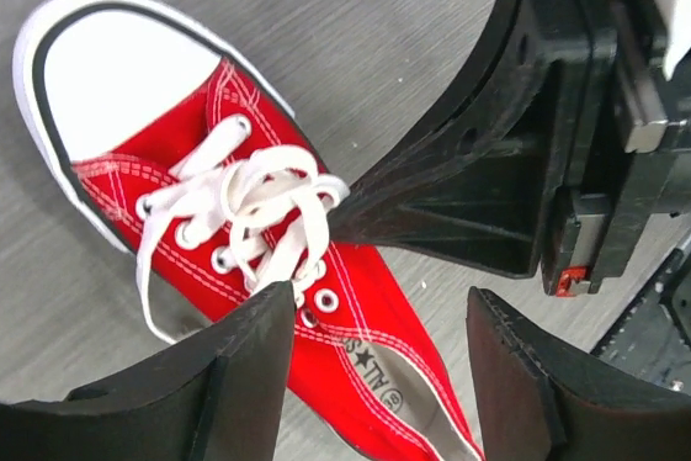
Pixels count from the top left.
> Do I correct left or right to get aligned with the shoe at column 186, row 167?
I'd say left.
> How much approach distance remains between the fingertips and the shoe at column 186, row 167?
2.5 in.
